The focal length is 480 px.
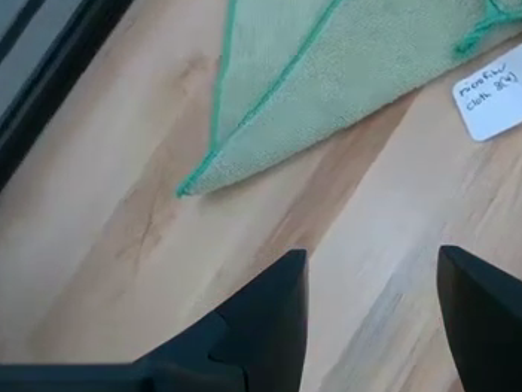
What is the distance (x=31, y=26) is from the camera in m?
0.39

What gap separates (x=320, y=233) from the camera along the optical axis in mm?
271

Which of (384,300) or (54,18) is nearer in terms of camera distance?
(384,300)

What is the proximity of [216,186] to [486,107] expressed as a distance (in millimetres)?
164

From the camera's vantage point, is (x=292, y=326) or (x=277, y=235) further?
(x=277, y=235)

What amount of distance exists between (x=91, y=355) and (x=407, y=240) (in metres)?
0.21

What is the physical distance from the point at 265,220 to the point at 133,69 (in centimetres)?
15.5

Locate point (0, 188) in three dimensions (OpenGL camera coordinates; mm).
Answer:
(-187, 6, -377)

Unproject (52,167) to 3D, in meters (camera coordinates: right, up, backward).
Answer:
(-0.146, 0.020, -0.364)

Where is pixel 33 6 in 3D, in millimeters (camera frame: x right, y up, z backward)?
(-175, 147, -396)

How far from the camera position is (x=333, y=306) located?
0.26m

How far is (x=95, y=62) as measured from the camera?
0.37 meters

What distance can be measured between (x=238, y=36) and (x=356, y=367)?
0.721 ft

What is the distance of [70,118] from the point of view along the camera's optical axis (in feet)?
1.21

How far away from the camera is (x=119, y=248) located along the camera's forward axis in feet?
1.06

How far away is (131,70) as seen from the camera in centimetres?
35.5

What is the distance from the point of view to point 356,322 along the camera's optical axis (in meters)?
0.25

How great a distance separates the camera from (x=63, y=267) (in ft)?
1.11

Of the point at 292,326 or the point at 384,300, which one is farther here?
the point at 384,300

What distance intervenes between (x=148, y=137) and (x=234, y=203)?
3.25 inches

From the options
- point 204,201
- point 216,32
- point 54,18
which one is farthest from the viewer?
point 54,18

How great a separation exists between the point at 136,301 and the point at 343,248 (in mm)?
135

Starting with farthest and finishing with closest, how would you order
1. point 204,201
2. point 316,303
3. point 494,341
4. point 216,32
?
point 216,32
point 204,201
point 316,303
point 494,341
